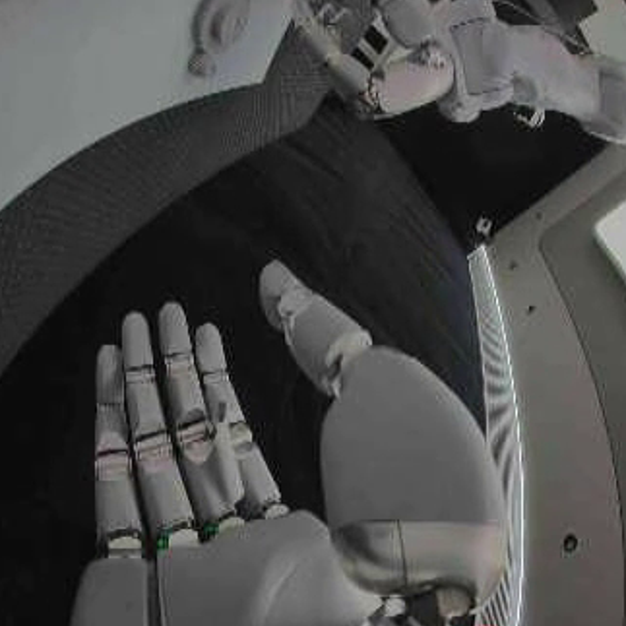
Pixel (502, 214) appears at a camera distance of 2454 millimeters.
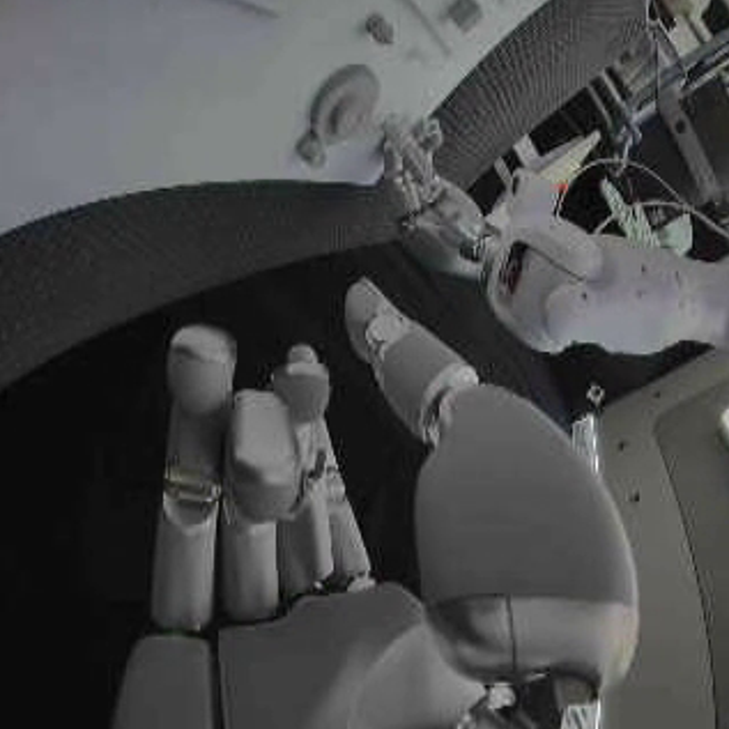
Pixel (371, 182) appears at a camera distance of 376 millimeters.
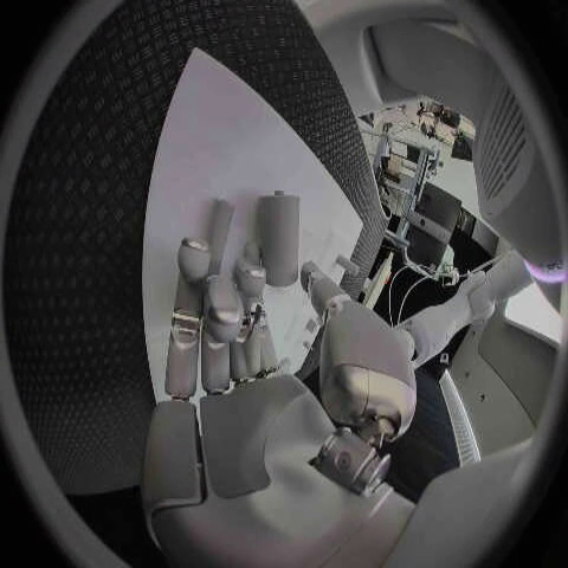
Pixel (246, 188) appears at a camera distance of 115 millimeters.
